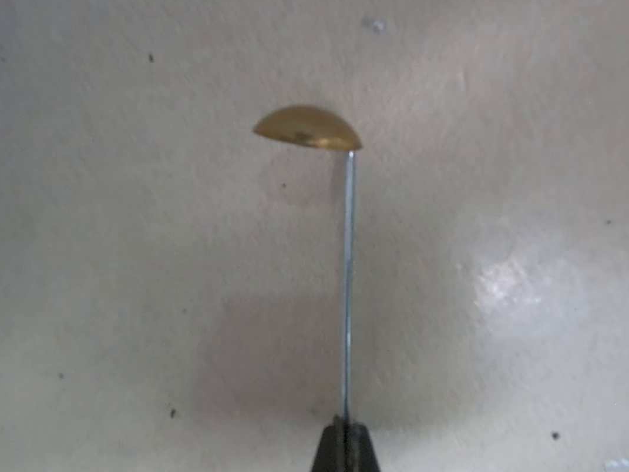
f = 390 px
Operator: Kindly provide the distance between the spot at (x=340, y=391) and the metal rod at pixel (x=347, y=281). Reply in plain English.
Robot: It comes to 0.03 m.
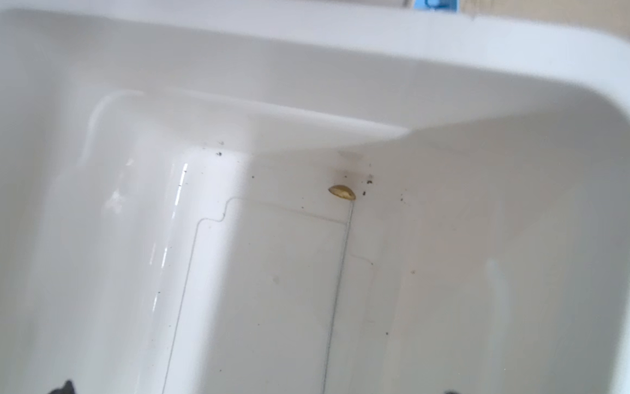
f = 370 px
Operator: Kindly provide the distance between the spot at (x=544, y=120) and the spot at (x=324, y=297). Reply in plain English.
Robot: It comes to 0.18 m.
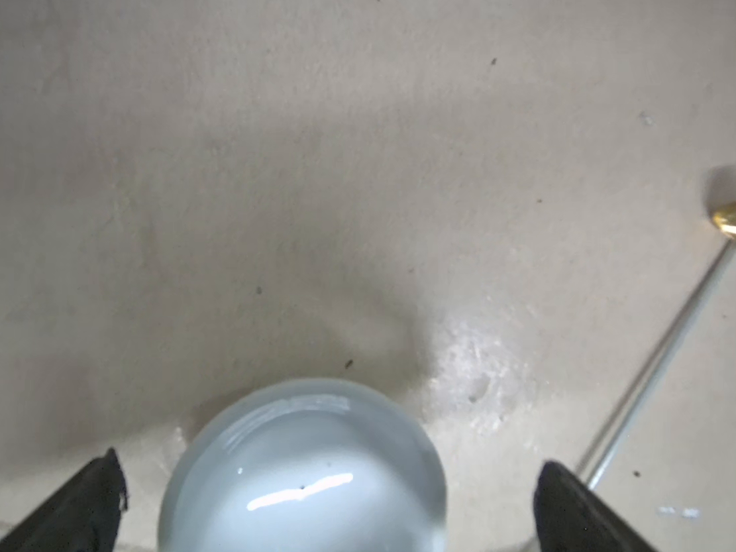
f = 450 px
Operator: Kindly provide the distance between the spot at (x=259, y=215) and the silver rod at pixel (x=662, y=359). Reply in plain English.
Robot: It comes to 0.12 m.
